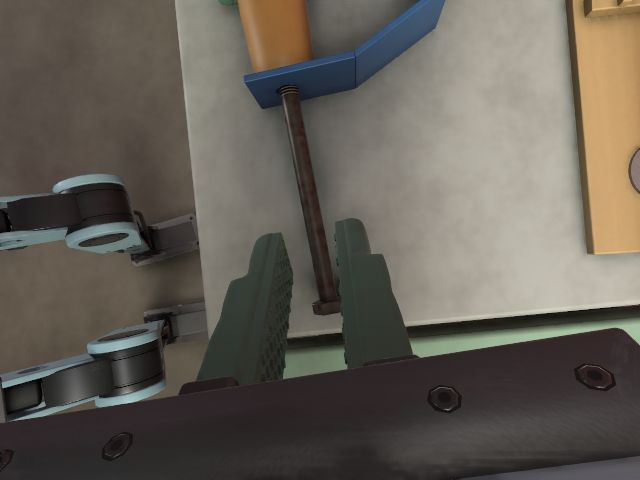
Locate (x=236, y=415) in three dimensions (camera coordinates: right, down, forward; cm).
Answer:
(-1.3, 2.7, 6.1)

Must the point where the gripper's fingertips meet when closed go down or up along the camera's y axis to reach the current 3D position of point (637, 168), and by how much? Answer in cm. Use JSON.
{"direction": "up", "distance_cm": 3.3}

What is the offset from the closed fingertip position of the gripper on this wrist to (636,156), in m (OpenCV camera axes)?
(0.134, -0.038, 0.010)

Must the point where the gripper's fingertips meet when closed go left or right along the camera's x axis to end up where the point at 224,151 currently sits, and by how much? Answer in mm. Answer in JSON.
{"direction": "left", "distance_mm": 43}

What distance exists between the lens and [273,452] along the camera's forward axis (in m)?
0.054

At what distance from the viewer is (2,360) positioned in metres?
1.052

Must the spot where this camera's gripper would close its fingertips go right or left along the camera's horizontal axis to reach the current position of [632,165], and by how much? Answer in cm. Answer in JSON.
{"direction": "right", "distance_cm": 13.3}

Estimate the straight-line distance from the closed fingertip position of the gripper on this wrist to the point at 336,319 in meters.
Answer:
0.044

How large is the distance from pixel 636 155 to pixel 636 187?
13 mm

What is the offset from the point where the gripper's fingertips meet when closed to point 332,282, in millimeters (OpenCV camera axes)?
(8, 15, 15)

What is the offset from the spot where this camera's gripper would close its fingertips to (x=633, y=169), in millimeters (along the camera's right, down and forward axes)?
(133, -33, 10)

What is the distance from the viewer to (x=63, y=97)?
3.471ft

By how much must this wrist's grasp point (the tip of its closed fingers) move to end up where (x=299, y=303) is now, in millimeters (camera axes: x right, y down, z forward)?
(-7, 26, 28)

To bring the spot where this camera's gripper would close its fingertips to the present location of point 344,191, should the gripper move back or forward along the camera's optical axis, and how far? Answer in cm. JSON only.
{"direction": "forward", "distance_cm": 2.8}

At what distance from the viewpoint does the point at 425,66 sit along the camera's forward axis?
0.587 feet

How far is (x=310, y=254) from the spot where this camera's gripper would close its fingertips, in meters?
0.029

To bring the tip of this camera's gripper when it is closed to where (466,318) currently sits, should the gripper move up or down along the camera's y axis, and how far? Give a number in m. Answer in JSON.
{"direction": "down", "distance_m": 0.032}

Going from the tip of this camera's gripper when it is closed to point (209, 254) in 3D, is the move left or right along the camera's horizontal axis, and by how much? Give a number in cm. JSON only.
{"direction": "left", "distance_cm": 5.0}
